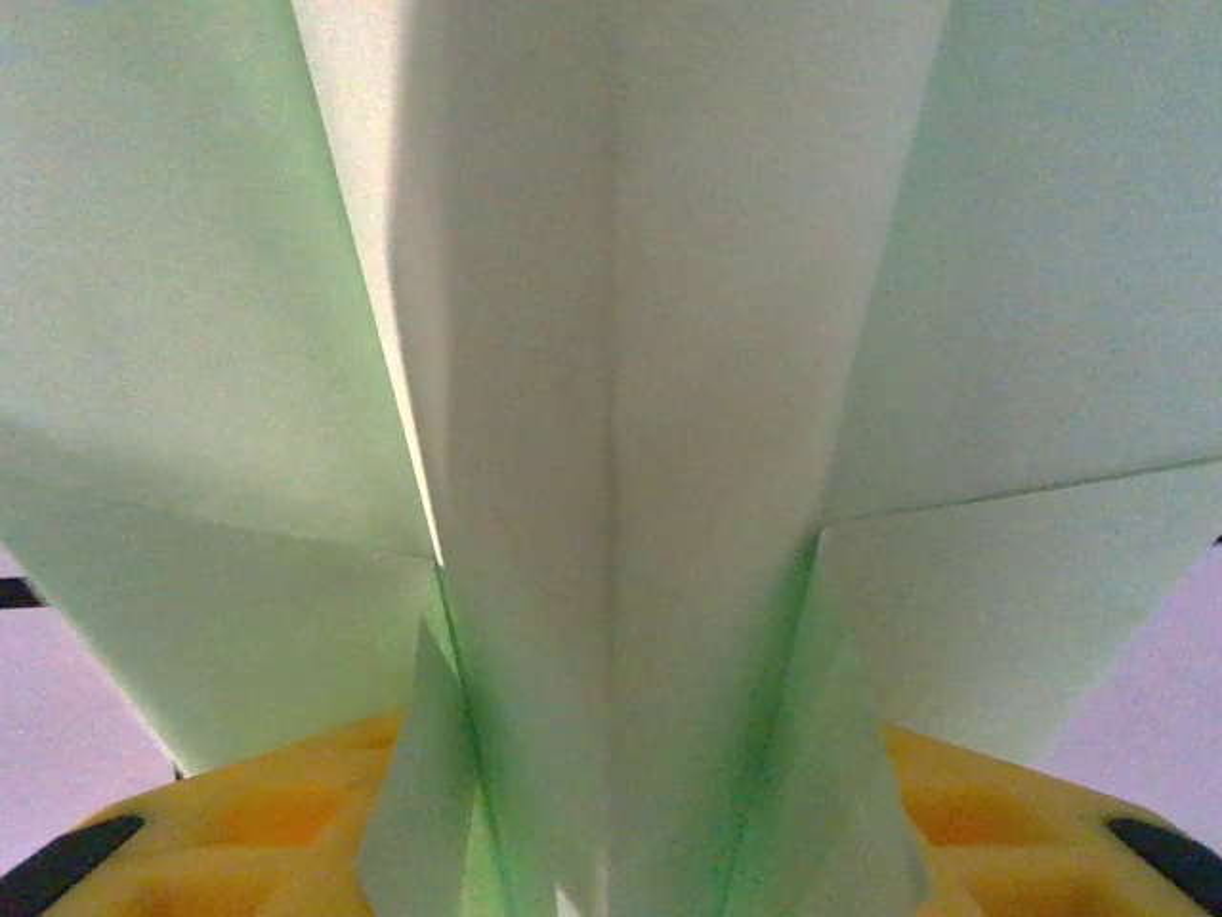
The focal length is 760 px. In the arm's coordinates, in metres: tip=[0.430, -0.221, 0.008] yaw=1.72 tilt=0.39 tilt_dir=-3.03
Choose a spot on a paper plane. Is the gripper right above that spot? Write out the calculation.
Paper plane: pixel (611, 383)
Where the gripper would land: (618, 738)
Error right in the image ~ -0.001 m
Error up in the image ~ 0.044 m
Image right, in the arm's axes = (cos(yaw), sin(yaw)) = (cos(1.72), sin(1.72)) = (-0.149, 0.989)
Image up, in the arm's axes = (-sin(yaw), cos(yaw)) = (-0.989, -0.149)
Move = error right * image right + error up * image up = -0.001 * (-0.149, 0.989) + 0.044 * (-0.989, -0.149) = (-0.043, -0.008) m
Goal = tip + move = (0.430, -0.221) + (-0.043, -0.008) = (0.387, -0.229) m
Length of the move = sqrt((-0.043)**2 + (-0.008)**2) = 0.044 m
Lined up (within 0.02 m)? 0.044 >= 0.02, so no
